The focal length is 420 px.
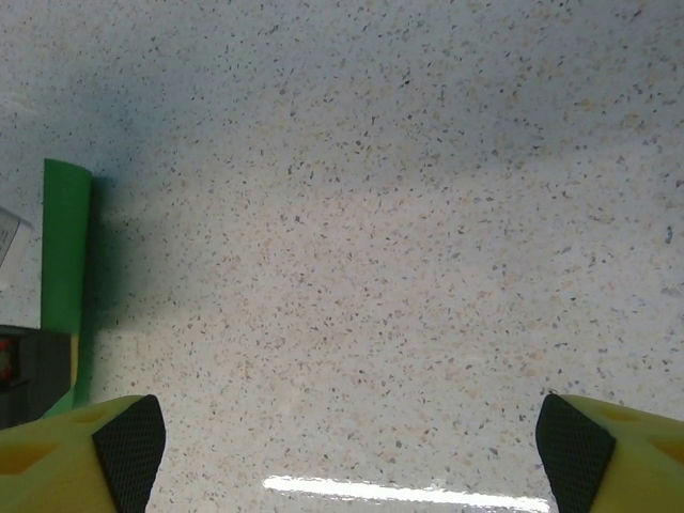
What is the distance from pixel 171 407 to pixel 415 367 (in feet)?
0.591

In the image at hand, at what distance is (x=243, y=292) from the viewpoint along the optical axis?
0.276m

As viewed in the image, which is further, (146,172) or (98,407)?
(146,172)

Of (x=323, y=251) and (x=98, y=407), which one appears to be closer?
(x=98, y=407)

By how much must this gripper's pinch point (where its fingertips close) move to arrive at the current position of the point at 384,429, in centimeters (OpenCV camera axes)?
(2.2, 6.1, 14.3)

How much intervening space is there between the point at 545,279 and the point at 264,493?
0.697ft

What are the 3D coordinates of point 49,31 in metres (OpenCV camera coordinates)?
(-0.258, -0.201, 0.364)

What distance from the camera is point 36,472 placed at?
0.061m

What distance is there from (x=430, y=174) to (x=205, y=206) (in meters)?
0.156

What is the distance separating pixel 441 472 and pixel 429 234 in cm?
12.8

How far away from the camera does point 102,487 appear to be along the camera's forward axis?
2.83 inches

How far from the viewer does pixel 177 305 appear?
297 millimetres

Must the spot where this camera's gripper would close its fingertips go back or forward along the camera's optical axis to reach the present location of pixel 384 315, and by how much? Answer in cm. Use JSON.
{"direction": "forward", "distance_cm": 14.5}

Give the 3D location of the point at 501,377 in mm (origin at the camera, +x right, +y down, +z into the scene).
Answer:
(81, 60, 213)

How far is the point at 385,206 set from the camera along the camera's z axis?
0.241 m

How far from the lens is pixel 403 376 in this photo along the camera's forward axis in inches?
9.16

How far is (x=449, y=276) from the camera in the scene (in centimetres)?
22.5

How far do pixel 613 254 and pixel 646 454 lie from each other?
0.160m

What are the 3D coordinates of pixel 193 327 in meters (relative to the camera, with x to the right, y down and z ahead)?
(-0.104, 0.046, 0.290)

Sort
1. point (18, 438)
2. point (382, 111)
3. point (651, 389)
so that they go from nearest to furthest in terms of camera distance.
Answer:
point (18, 438)
point (651, 389)
point (382, 111)

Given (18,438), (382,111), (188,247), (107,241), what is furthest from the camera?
(107,241)

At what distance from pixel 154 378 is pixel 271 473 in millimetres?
112

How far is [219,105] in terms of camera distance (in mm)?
289

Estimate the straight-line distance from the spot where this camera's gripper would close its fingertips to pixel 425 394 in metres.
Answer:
0.147

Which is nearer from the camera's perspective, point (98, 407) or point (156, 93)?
point (98, 407)

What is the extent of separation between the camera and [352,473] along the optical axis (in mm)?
242

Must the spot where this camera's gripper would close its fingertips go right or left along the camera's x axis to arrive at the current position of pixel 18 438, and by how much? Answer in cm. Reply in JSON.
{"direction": "left", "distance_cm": 5.7}
